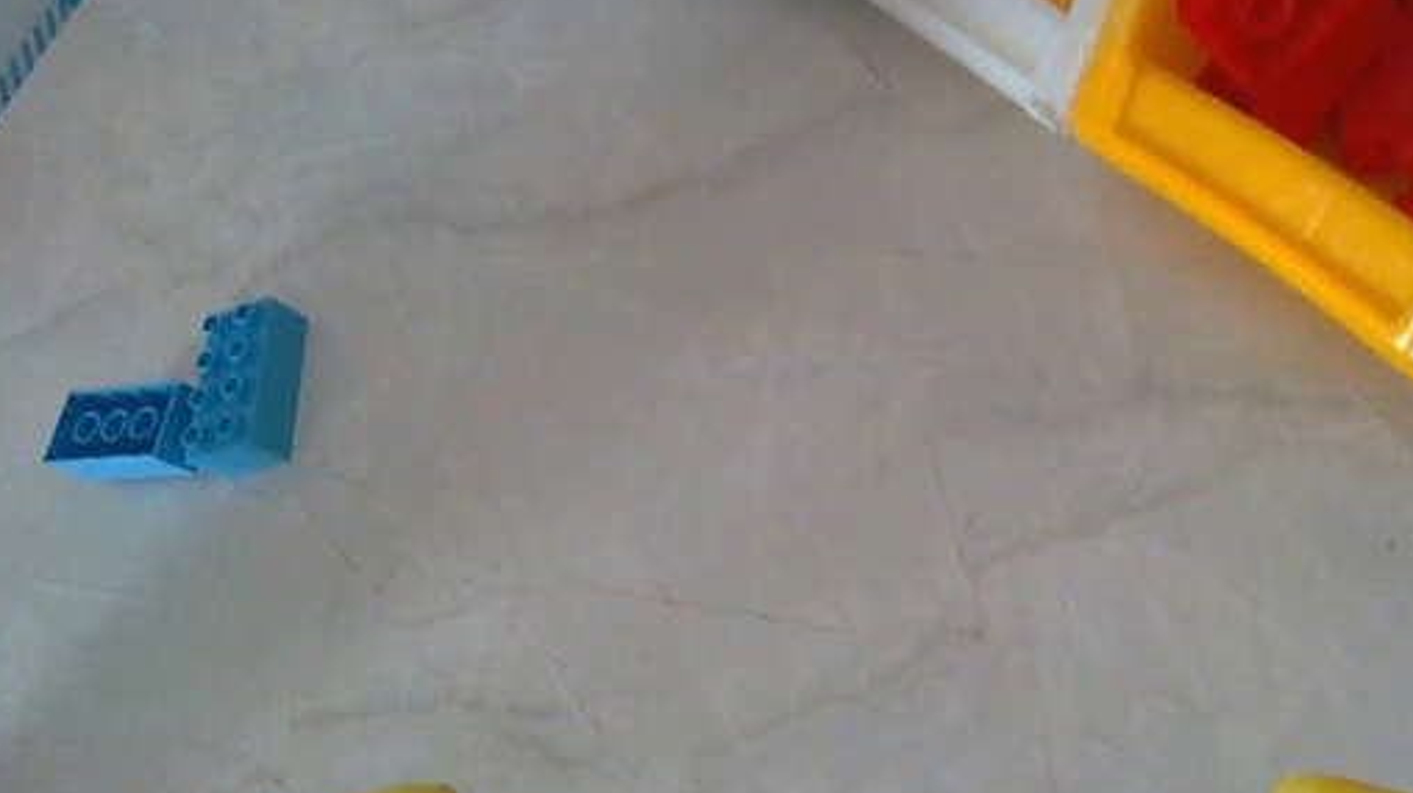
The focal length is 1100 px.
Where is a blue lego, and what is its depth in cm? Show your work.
Position in the image: (118, 435)
Endpoints: (116, 386), (120, 481)
Apparent span = sqrt((120 - 116)**2 + (481 - 386)**2) = 95 px
True span ~ 3.8 cm
Depth = focal length * true span / apparent span = 1100 * 3.8 / 95 = 44.0 cm
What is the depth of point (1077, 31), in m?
0.289
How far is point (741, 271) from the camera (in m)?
0.365
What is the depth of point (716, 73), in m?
0.405
